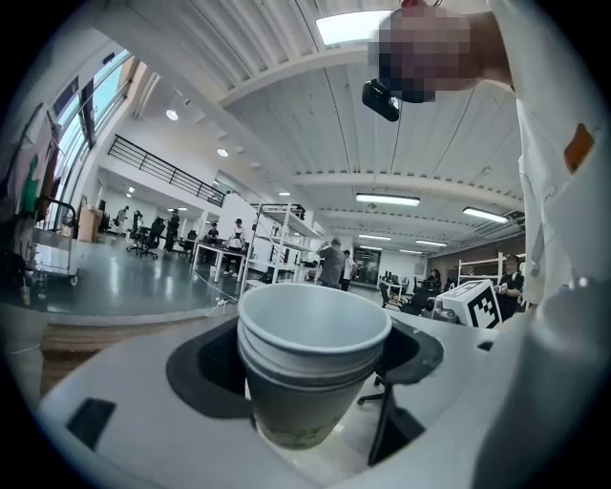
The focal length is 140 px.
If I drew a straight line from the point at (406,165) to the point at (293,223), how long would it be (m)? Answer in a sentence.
The point at (406,165) and the point at (293,223) are 2.232 meters apart.

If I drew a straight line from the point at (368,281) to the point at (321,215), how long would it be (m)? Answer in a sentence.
The point at (368,281) and the point at (321,215) are 3.777 meters apart.

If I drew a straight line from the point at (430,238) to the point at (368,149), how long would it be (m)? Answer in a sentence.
The point at (430,238) and the point at (368,149) are 5.029 meters apart.

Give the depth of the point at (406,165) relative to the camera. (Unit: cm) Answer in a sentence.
The depth of the point at (406,165) is 192.6 centimeters.

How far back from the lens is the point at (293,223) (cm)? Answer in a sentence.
The camera is separated from the point at (293,223) by 272.9 centimeters.

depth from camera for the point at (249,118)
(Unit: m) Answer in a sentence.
The distance from the camera to the point at (249,118) is 1.564 meters.

